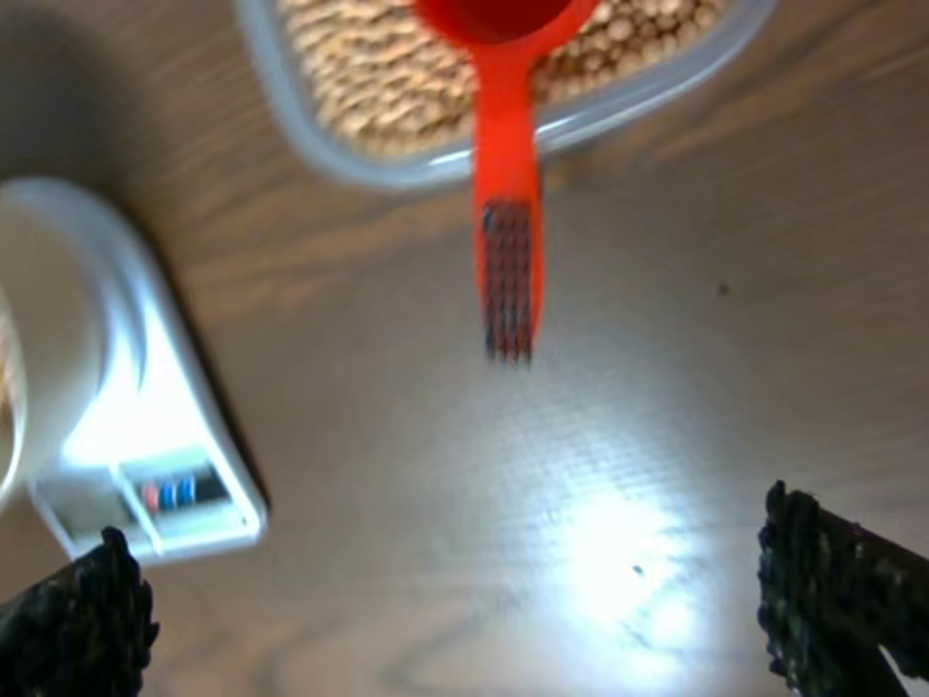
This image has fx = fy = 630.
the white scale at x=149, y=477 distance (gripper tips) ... 30.3cm
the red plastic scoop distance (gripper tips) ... 16.9cm
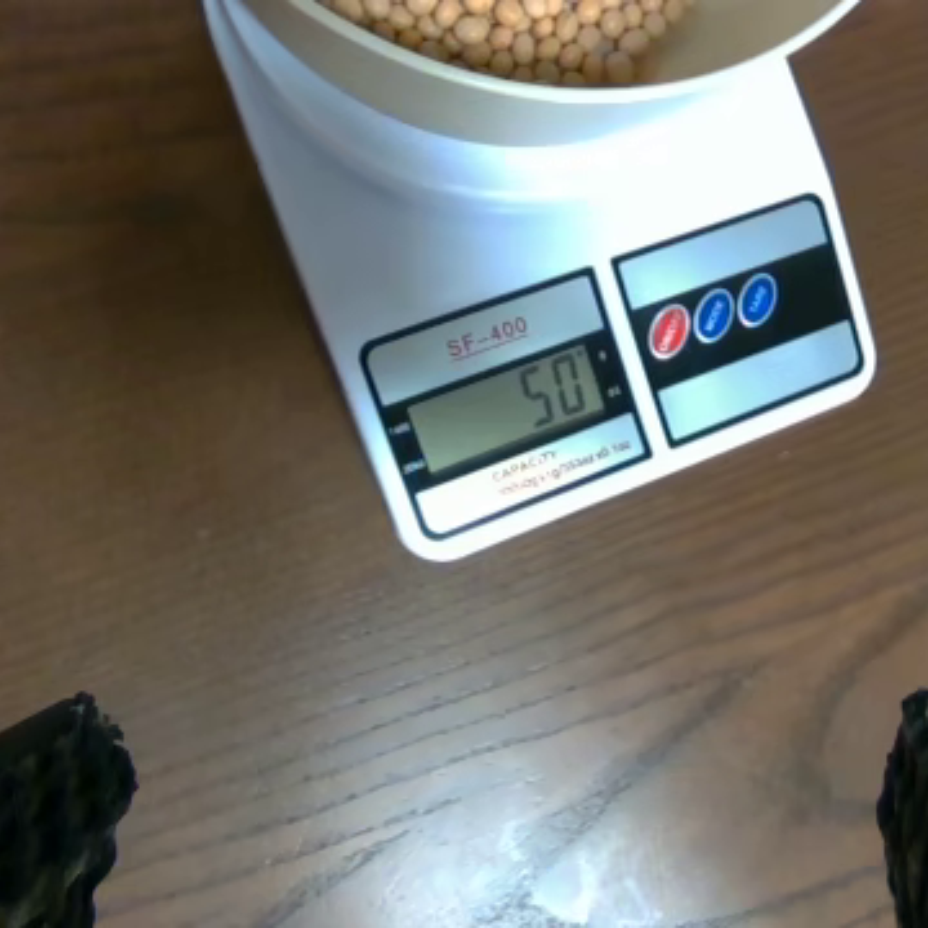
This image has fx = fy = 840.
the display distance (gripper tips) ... 14.0cm
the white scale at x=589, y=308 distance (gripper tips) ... 15.5cm
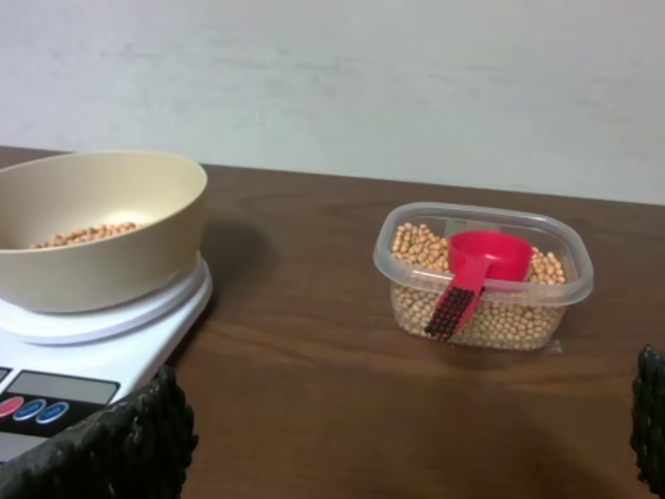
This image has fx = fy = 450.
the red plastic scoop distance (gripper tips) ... 23.8cm
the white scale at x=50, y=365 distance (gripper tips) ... 29.5cm
